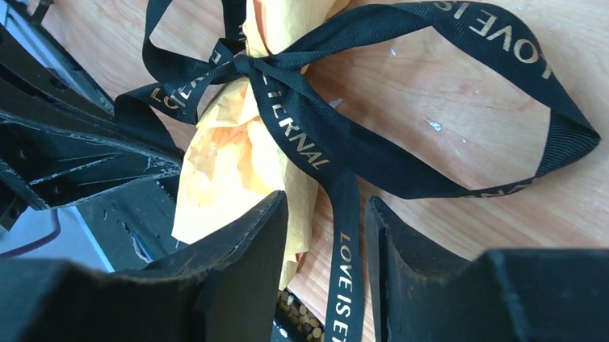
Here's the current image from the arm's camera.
Q1. Find the depth of the paper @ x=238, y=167. Report lengths in cm. Roughly is fine. Don't use digits.
A1. Eighteen centimetres.

Q2. Determine the left-right offset of the paper from the fingertips. Report lengths in cm. Roughly is fine. Don't use digits.
A2. Left by five centimetres.

Q3. Is the gripper's aim off the black strap @ x=333, y=149 by no more than 1.9 centimetres? Yes or no?
A3. Yes.

Q4. if the hand moves 5 centimetres straight ahead, does it still fall short of the black strap @ x=333, y=149
Yes or no?
A4. No.

